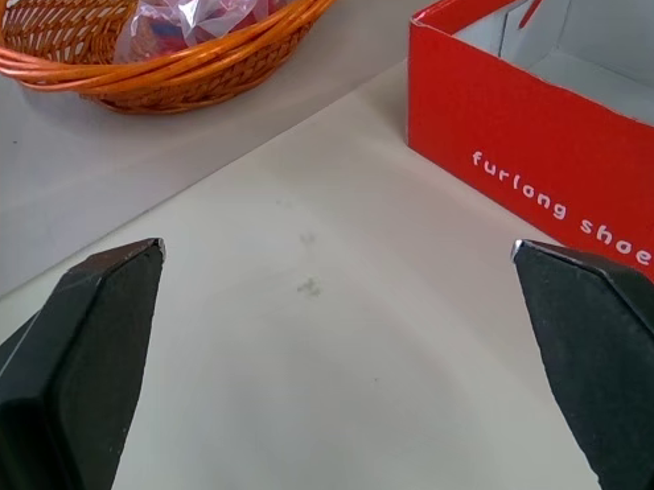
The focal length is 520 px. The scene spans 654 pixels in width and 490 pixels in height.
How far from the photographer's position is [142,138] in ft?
1.08

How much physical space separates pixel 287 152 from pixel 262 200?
40mm

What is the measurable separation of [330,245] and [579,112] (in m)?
0.12

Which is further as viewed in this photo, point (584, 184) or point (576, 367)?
point (584, 184)

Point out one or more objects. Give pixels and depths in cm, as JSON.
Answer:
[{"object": "shoebox", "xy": [562, 167], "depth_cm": 22.2}]

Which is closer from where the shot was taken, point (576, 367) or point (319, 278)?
point (576, 367)

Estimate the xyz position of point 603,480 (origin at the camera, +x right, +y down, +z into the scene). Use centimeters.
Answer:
(4.0, 3.4, 7.8)

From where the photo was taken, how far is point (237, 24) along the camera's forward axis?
0.29 meters

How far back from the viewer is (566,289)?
0.09 meters

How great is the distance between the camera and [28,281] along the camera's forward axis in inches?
9.97

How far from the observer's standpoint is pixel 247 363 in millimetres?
207

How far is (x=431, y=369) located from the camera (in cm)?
20.0

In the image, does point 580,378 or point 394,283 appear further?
point 394,283

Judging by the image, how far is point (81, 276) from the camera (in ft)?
0.24

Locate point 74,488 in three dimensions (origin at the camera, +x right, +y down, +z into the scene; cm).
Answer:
(-3.2, 3.1, 6.4)

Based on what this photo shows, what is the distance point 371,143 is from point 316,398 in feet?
0.52

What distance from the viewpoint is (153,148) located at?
0.32m

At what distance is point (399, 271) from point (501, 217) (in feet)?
0.20
